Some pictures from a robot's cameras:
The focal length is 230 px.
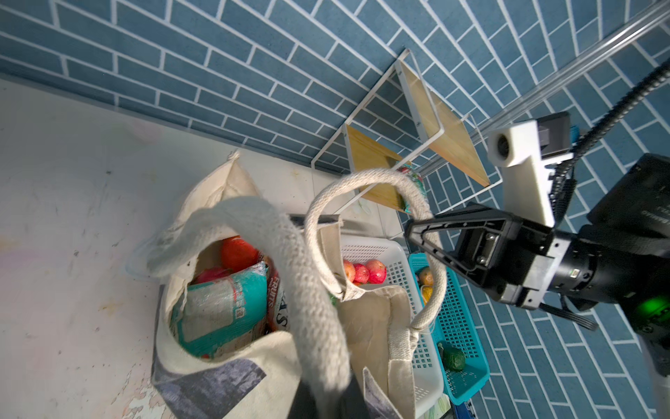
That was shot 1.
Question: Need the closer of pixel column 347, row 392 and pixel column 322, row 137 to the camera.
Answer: Pretty sure it's pixel column 347, row 392.

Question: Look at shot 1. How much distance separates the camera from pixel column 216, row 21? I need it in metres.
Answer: It's roughly 0.367 m from the lens.

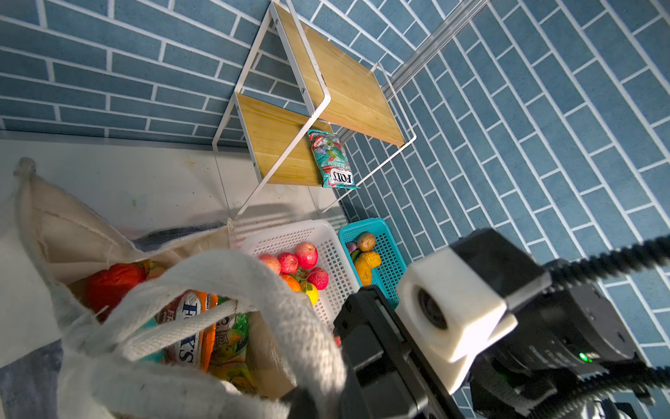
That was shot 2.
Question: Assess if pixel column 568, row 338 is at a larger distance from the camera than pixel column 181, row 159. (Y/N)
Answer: N.

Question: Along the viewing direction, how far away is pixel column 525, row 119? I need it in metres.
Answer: Somewhere near 0.553 m.

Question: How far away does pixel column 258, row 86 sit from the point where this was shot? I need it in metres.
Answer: The camera is 0.524 m from pixel column 258, row 86.

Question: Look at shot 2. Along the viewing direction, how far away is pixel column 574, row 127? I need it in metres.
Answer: About 0.503 m.

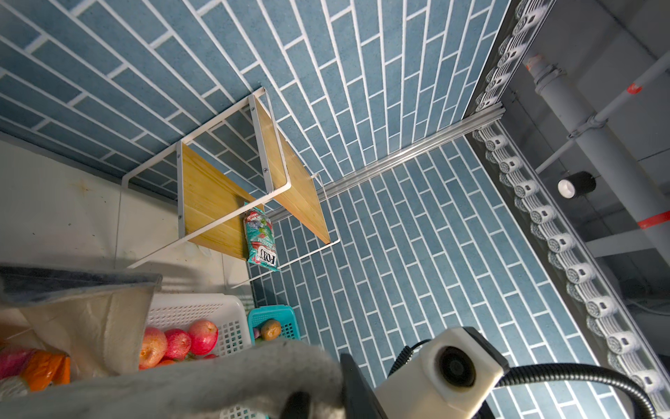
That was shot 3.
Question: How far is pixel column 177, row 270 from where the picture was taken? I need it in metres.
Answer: It's roughly 0.558 m from the lens.

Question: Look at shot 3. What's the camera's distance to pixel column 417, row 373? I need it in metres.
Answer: Close to 0.150 m.

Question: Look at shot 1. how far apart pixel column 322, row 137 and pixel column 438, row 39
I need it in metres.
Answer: It's about 0.324 m.

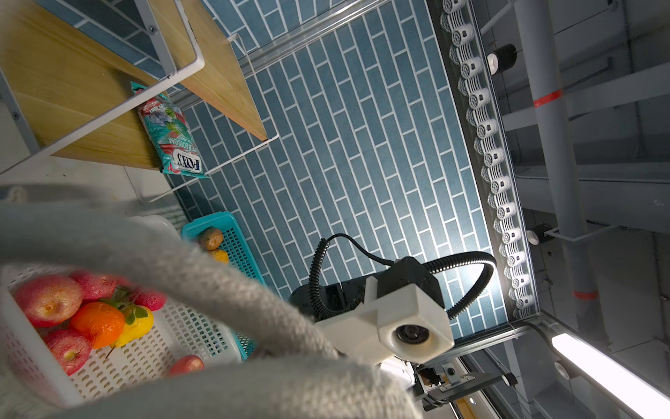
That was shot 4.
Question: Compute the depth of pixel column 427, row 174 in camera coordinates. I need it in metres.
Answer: Pixel column 427, row 174 sits about 0.709 m away.

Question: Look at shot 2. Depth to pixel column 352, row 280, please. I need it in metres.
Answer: Roughly 0.592 m from the viewpoint.

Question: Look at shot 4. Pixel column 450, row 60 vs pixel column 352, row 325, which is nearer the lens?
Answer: Pixel column 352, row 325 is closer.

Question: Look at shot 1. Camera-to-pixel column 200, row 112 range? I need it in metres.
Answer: 0.505 m, roughly.

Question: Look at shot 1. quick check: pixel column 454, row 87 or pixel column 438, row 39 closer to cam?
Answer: Pixel column 438, row 39 is the nearer one.

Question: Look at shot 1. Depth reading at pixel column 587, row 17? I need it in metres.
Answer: Depth: 0.510 m.

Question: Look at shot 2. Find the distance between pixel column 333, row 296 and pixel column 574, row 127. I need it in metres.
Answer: My estimate is 0.640 m.

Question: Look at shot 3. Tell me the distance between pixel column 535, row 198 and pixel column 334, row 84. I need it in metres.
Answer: Around 0.641 m, point to point.

